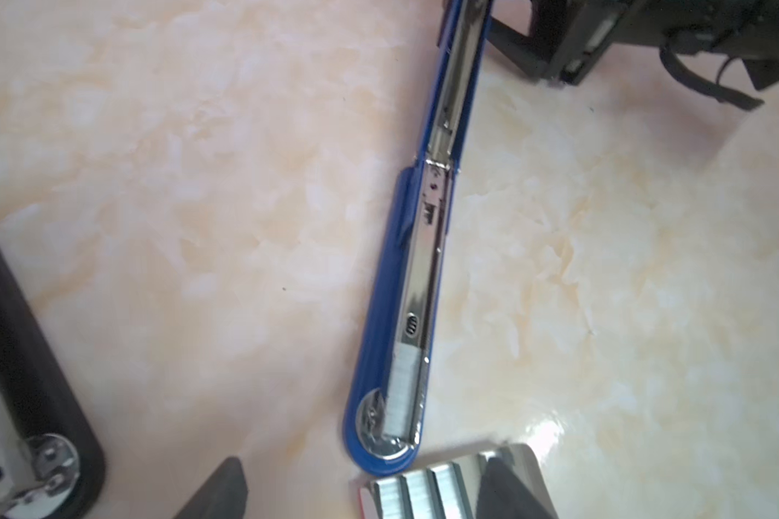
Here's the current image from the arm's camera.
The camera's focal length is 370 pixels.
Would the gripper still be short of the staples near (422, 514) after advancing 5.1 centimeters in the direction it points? nope
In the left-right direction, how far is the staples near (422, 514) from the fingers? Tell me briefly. Maybe 2.9 centimeters right.
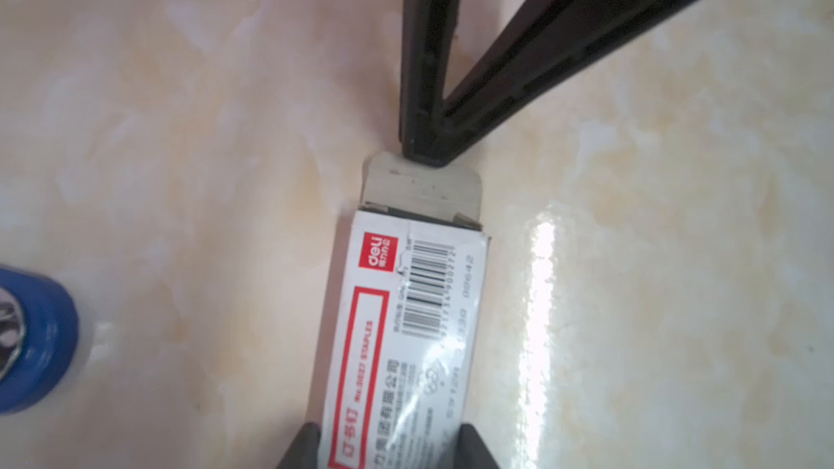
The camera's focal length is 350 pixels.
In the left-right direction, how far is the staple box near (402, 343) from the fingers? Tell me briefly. Maybe 0.5 centimeters right.
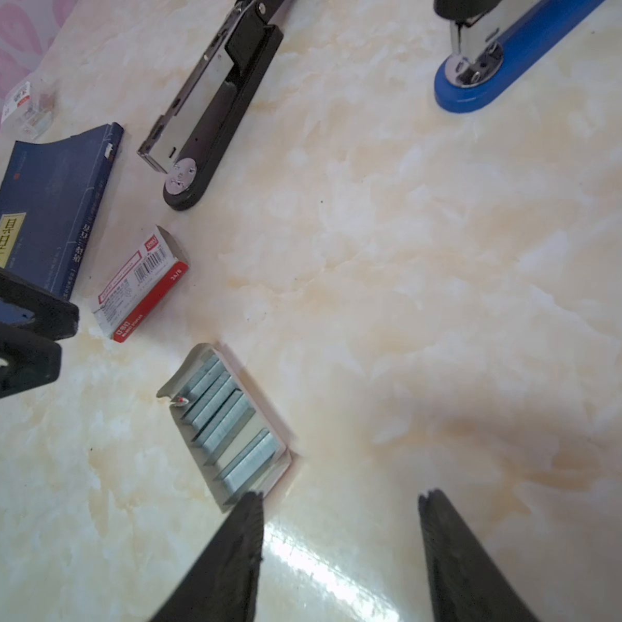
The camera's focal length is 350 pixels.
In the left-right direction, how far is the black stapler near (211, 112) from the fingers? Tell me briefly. Maybe 9.3 centimeters left.
